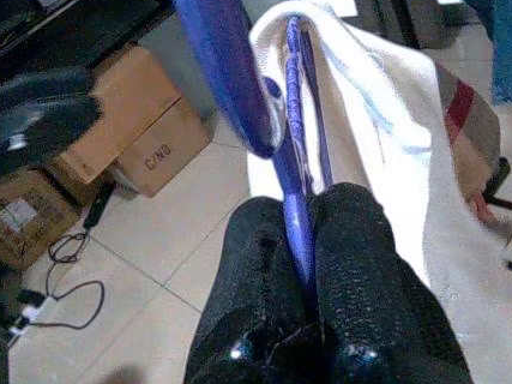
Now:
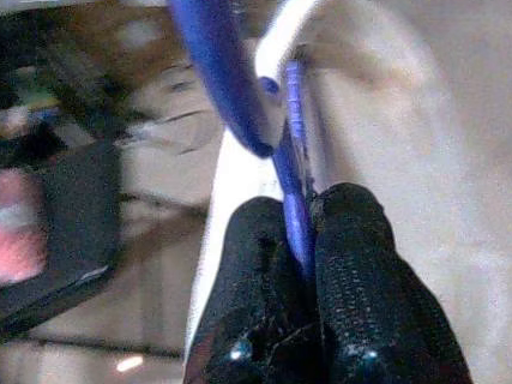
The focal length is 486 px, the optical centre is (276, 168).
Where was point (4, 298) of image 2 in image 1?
out of view
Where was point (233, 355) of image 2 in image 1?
on the gripper
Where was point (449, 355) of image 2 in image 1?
on the gripper
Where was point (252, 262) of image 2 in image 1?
on the gripper
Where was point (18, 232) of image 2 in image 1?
out of view
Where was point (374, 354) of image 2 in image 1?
on the gripper
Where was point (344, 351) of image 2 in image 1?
on the gripper
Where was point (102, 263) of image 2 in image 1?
out of view
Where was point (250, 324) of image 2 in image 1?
on the gripper
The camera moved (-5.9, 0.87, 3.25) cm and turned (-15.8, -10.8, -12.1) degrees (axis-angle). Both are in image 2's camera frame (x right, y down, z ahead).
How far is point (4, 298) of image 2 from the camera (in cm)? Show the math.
Match in image 1: out of view, so can't triangulate
Depth by eye ≈ 92.3 cm
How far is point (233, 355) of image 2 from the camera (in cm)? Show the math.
Match in image 1: it moves with the camera, so can't triangulate
Depth by eye ≈ 5.8 cm
